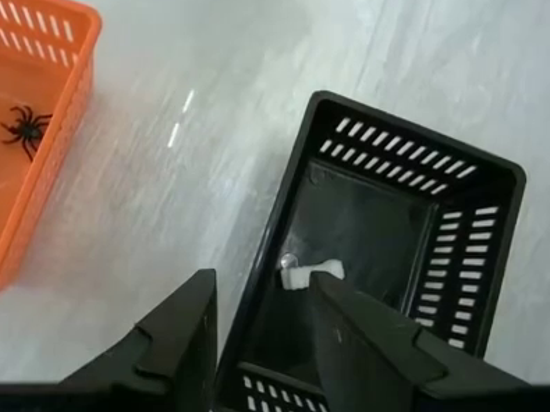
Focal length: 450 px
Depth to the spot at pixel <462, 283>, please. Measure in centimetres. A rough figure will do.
23 centimetres
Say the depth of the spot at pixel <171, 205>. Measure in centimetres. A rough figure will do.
25 centimetres
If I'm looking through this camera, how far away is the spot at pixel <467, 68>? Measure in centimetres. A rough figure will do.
30 centimetres
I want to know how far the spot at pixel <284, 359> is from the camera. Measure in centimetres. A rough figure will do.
24 centimetres
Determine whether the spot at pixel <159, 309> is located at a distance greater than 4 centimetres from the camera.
yes
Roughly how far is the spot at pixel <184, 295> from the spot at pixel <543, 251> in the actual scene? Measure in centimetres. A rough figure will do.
27 centimetres
